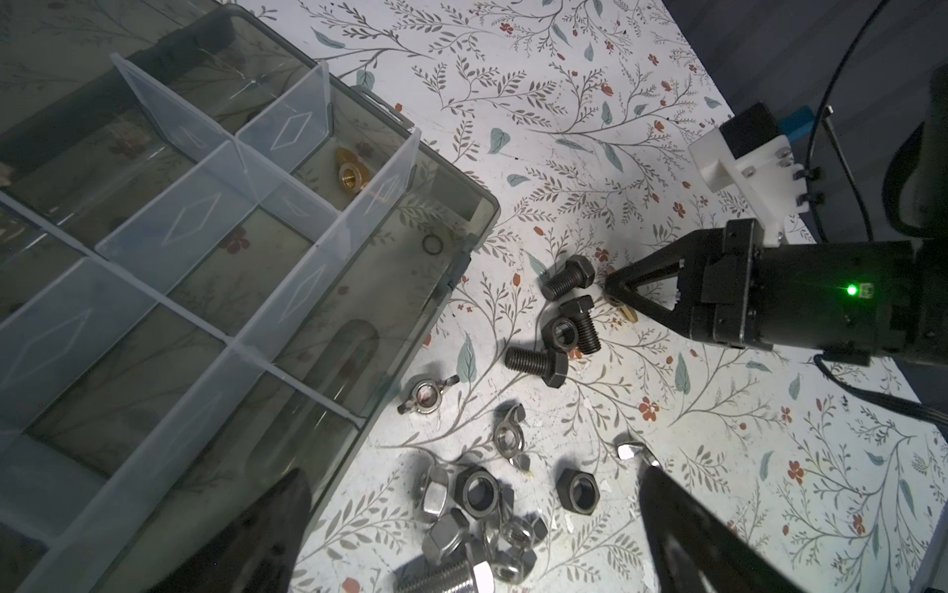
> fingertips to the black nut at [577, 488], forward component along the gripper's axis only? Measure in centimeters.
8.2
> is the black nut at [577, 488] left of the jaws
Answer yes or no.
No
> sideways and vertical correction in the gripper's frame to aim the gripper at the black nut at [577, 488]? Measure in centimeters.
7.0 to the right; 12.0 down
